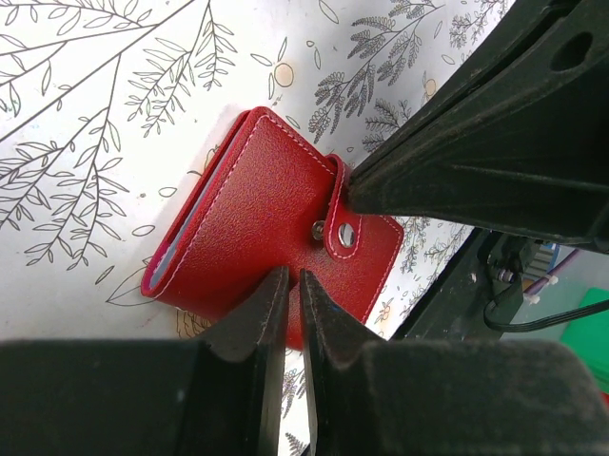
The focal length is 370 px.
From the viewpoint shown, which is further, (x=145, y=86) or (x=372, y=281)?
(x=372, y=281)

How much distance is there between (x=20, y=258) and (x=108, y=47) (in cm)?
6.7

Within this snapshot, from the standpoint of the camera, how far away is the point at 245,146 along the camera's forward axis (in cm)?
12.9

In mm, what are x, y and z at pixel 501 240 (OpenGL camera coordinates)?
(161, -8, -291)

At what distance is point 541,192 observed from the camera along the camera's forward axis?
119 millimetres

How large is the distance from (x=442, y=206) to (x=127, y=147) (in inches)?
4.24

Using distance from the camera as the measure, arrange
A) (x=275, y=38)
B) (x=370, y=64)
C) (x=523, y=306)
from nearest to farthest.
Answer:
(x=275, y=38)
(x=370, y=64)
(x=523, y=306)

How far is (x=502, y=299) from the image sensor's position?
0.317 m

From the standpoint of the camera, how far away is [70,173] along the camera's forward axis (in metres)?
0.110

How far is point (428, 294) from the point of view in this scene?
0.257m

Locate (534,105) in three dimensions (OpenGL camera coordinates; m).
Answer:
(0.063, 0.033, -0.098)

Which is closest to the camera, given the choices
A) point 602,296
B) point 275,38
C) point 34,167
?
point 34,167

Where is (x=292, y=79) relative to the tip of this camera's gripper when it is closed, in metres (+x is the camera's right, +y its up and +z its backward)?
(0.000, 0.079, -0.001)

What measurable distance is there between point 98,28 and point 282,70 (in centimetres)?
6.5

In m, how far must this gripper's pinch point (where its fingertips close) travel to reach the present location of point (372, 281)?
0.052

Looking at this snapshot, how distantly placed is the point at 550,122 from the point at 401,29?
10.7 centimetres

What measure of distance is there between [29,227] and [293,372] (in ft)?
0.432

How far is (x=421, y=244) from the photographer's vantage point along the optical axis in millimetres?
232

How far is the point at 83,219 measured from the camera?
115mm

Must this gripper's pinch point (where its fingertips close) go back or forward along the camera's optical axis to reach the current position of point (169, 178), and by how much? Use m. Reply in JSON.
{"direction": "back", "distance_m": 0.021}

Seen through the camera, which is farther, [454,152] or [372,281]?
[372,281]

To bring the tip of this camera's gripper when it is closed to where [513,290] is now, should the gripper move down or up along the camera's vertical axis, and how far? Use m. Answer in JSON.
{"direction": "down", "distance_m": 0.033}

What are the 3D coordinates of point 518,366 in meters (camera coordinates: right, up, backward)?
(0.019, -0.012, -0.032)

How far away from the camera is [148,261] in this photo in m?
0.130

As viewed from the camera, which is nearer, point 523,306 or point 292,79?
point 292,79

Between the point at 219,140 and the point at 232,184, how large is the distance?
0.021m

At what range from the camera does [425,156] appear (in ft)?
0.384
